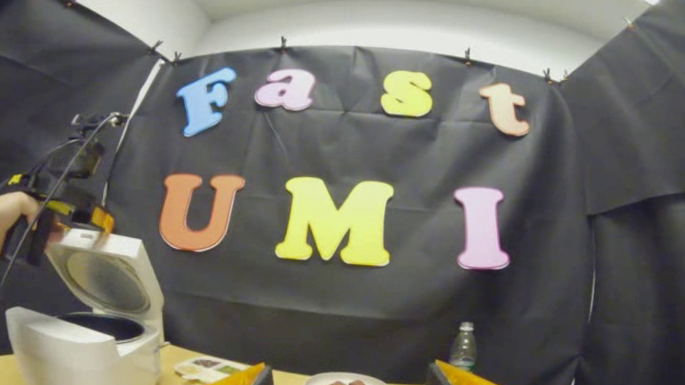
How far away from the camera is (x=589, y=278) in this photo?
80.6 cm

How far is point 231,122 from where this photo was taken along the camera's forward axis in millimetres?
1130

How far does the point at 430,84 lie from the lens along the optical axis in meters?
1.158

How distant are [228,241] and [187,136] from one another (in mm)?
540

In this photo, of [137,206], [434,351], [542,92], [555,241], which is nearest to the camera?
[434,351]

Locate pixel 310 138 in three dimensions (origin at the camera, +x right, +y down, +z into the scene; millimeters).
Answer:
(-114, -223, 1091)

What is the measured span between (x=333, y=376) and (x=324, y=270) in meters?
0.369

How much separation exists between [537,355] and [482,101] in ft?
3.662

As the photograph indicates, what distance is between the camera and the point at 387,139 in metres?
1.077

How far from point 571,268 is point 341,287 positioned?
826mm

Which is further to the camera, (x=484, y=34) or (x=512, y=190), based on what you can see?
(x=484, y=34)

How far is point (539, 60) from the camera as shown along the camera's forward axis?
1231 millimetres

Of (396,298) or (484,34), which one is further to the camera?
(484,34)

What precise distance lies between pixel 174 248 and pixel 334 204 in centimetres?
58.6

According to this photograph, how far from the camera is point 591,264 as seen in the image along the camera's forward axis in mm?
825

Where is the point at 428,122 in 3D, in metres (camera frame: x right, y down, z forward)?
(0.315, -0.308, 1.095)

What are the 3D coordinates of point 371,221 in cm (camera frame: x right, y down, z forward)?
(9.2, 10.4, 96.9)

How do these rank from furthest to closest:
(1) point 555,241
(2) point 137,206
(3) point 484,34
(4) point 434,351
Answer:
1. (3) point 484,34
2. (2) point 137,206
3. (1) point 555,241
4. (4) point 434,351

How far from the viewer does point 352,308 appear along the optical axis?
0.853 metres

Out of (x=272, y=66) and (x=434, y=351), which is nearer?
(x=434, y=351)

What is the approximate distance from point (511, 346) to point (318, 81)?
1316mm

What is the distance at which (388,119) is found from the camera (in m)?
1.105

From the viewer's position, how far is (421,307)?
2.755 ft
